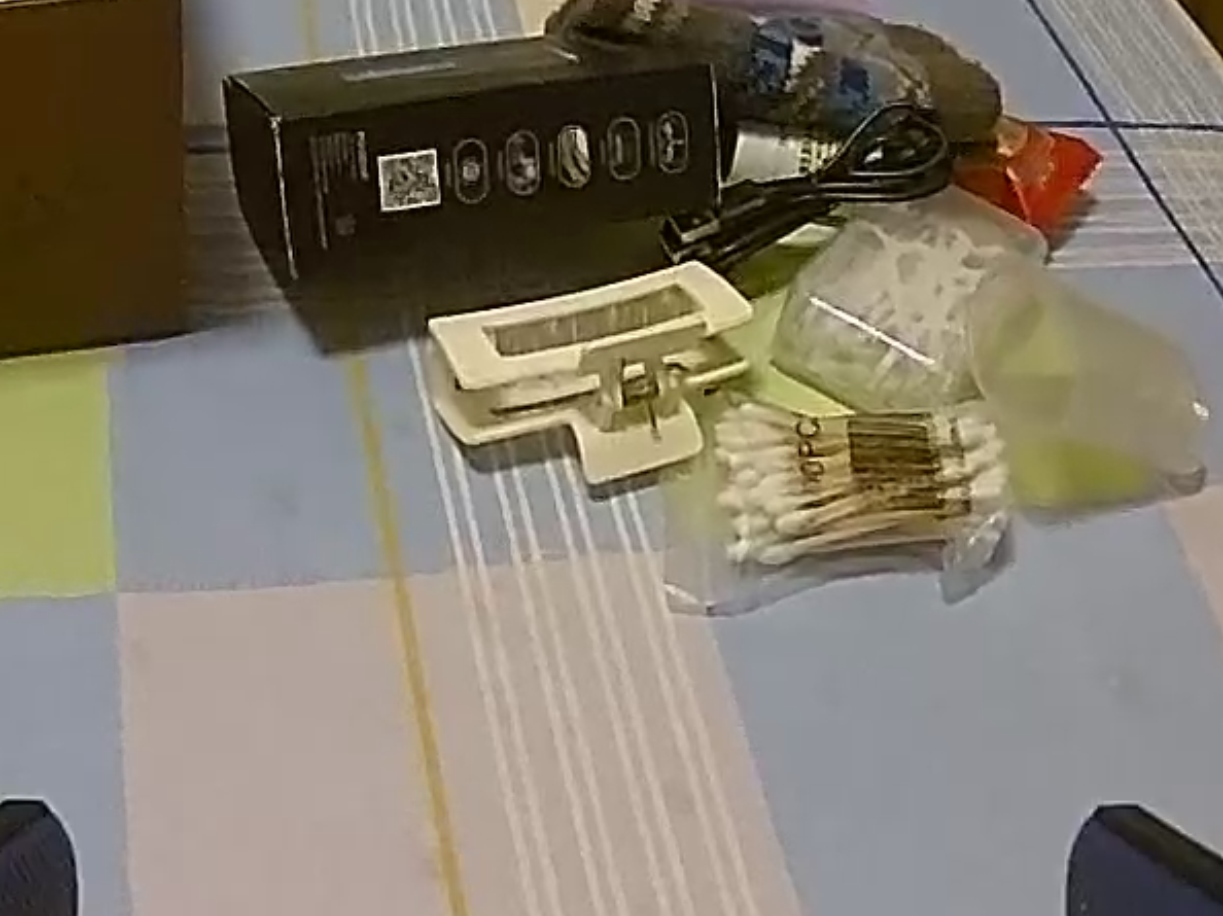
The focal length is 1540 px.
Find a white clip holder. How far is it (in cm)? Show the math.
Position in the image: (606, 369)
Endpoints: (444, 422), (743, 356)
Apparent span = √((743 − 444)² + (422 − 356)²) = 306 px
Physical span ≈ 8.5 cm
Distance = focal length × physical span / apparent span = 1540 × 8.5 / 306 = 42.8 cm
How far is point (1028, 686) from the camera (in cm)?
38.0
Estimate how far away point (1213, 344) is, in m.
0.48
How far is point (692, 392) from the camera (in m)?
0.42
